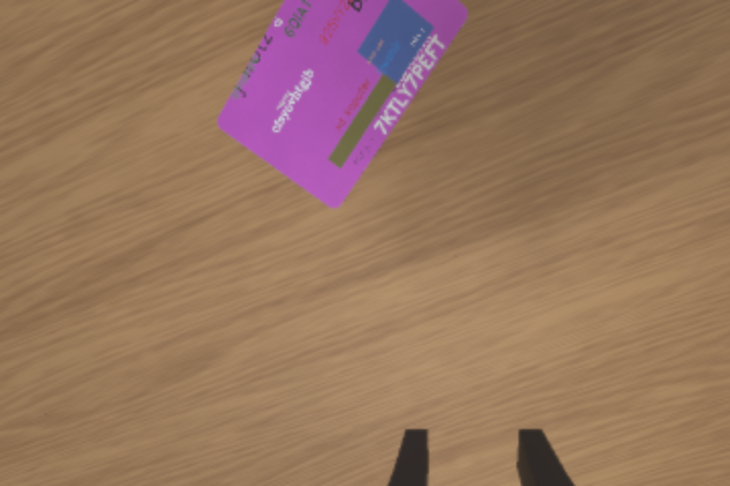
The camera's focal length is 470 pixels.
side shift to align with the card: Left by 1.7 in.
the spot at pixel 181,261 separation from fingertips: 5.6 in.
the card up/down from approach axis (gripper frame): Up by 4.1 in.
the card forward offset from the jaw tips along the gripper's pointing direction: 3.1 in.
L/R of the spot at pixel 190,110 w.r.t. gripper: Left.
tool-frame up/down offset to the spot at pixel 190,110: Up by 3.5 in.
